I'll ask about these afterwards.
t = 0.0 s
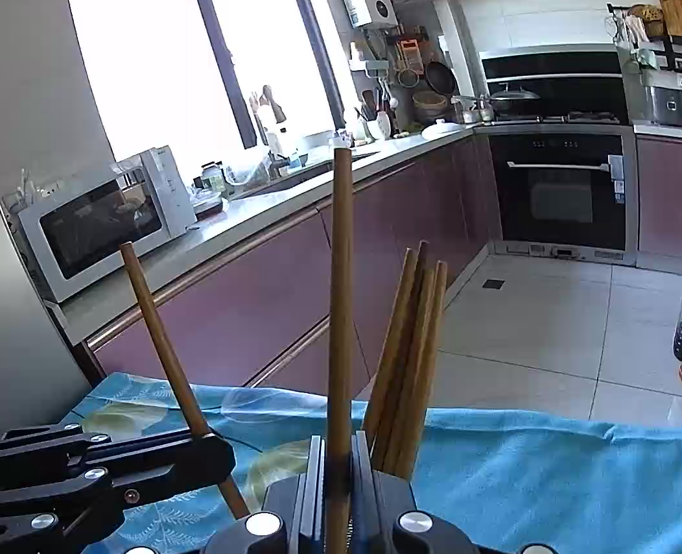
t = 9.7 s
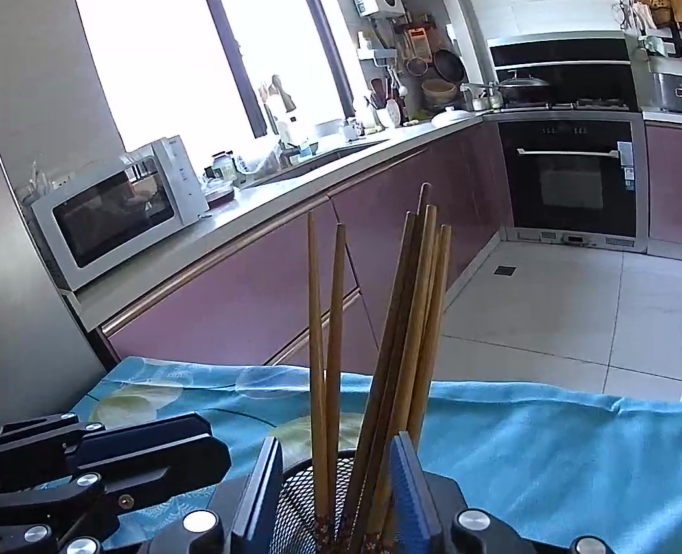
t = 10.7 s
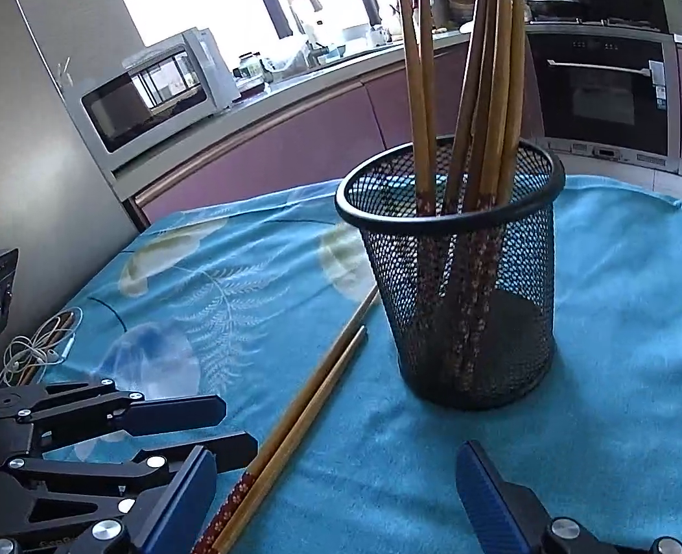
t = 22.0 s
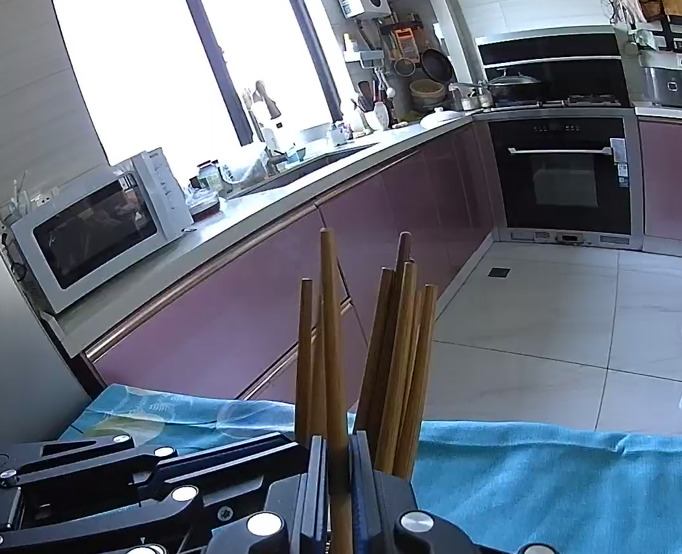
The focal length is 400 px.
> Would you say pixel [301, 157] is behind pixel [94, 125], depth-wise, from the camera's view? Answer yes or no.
Yes.
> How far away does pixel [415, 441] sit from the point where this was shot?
0.13 m.
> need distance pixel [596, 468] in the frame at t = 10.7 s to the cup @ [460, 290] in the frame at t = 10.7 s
0.09 m.
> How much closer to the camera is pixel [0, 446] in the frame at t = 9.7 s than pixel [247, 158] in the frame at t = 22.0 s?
1.42 m.
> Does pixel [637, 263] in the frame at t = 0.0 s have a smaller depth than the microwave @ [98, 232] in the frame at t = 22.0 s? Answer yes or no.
No.
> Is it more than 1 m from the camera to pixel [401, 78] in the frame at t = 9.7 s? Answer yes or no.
Yes.
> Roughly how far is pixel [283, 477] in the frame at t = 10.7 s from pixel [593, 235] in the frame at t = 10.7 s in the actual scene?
0.25 m.
